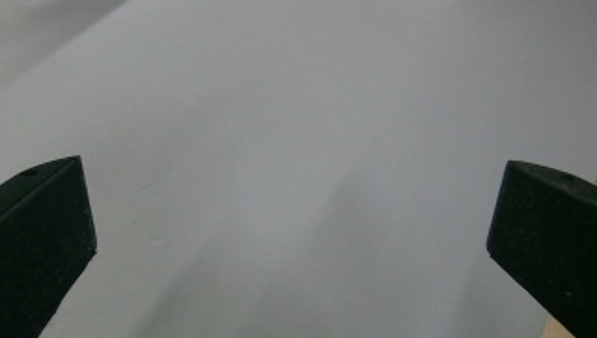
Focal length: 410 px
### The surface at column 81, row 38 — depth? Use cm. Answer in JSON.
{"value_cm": 18.7}

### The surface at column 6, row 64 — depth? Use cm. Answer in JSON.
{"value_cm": 17.3}

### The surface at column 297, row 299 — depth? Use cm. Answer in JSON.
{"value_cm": 13.4}

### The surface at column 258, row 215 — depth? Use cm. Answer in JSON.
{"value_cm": 14.9}

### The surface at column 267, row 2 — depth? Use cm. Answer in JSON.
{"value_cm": 21.5}

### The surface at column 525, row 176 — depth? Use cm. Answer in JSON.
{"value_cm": 8.5}

